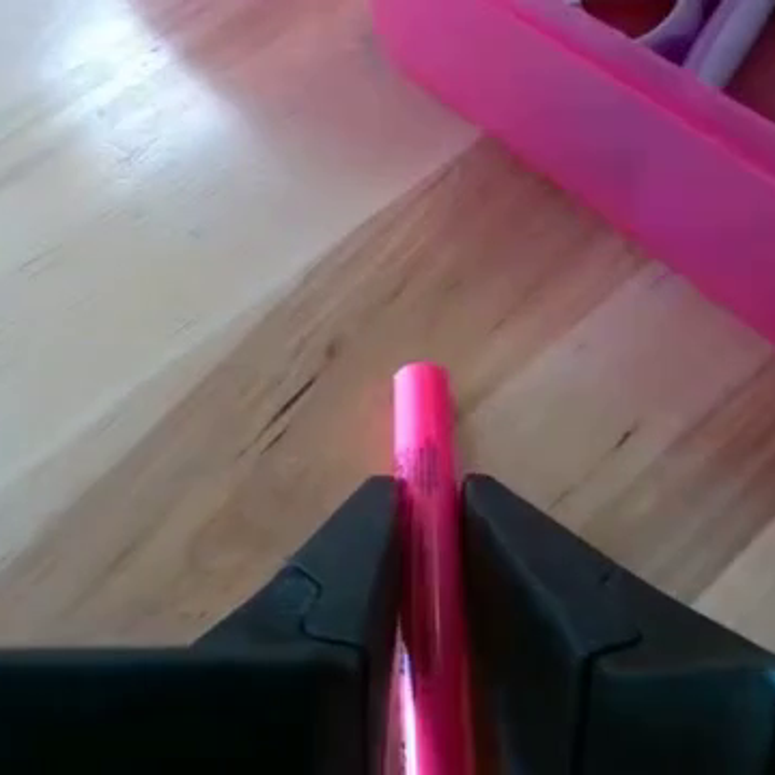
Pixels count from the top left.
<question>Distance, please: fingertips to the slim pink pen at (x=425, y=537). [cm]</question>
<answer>about 1.6 cm</answer>
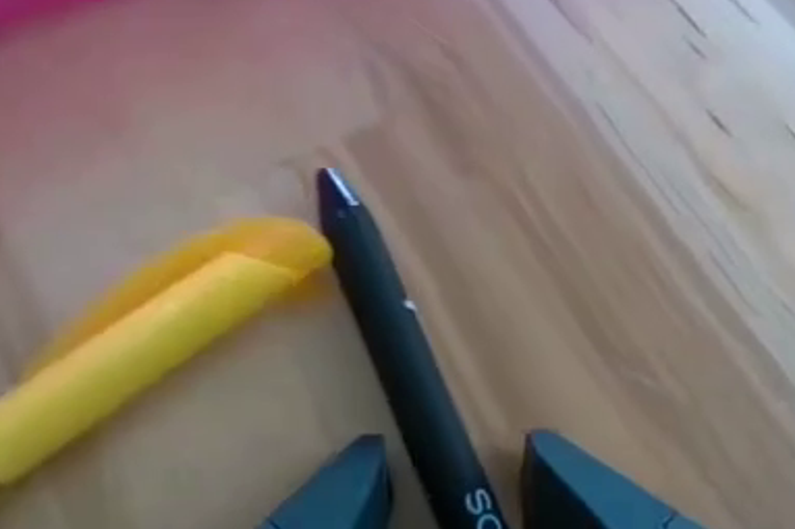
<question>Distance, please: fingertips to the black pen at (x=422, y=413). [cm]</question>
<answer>about 1.9 cm</answer>
